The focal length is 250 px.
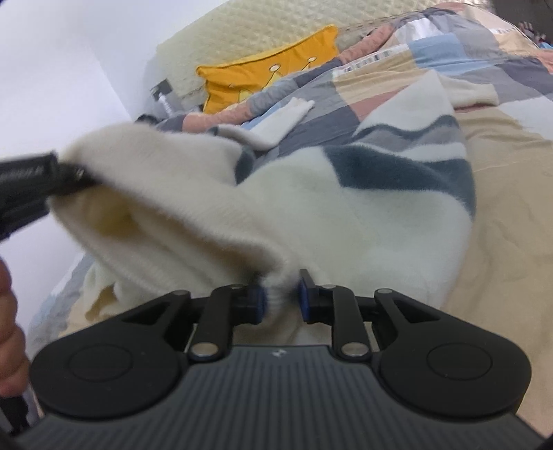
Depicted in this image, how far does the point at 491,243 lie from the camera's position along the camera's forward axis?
0.152 m

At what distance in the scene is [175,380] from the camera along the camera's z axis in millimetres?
44

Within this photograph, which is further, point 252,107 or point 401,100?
point 252,107

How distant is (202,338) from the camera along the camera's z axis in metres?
0.060

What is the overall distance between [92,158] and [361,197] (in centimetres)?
18.6

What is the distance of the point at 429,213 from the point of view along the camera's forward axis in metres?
0.161

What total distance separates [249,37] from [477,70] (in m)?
0.964

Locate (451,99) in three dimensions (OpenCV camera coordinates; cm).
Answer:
(28.5, -19.1, 32.7)

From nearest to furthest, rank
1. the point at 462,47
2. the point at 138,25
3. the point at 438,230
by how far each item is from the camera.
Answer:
the point at 438,230 < the point at 462,47 < the point at 138,25

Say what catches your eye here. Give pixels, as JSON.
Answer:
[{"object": "sweater", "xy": [346, 215]}]

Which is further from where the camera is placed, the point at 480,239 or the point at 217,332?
the point at 480,239

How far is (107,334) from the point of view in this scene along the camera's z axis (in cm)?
5.3

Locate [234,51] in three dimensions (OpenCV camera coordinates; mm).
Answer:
(-219, -766, 1023)

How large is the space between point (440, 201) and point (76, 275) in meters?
0.727

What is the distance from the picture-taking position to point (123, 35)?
1044 millimetres

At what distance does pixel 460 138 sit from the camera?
0.731 ft

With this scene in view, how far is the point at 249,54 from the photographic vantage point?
102.2 centimetres

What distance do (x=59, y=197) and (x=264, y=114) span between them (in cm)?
66.2
